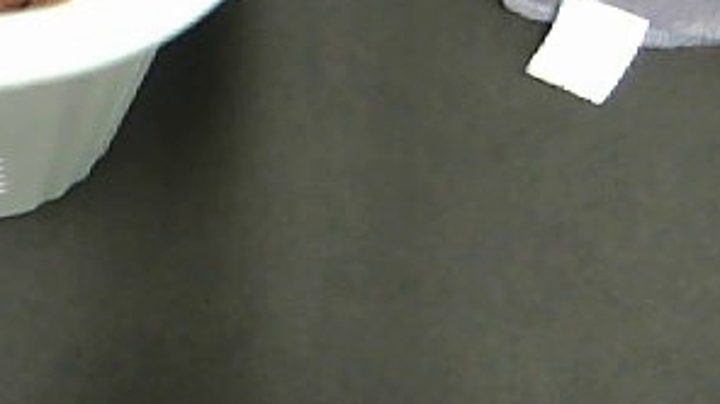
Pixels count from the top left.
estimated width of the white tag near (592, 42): 27 mm
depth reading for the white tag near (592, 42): 372 mm
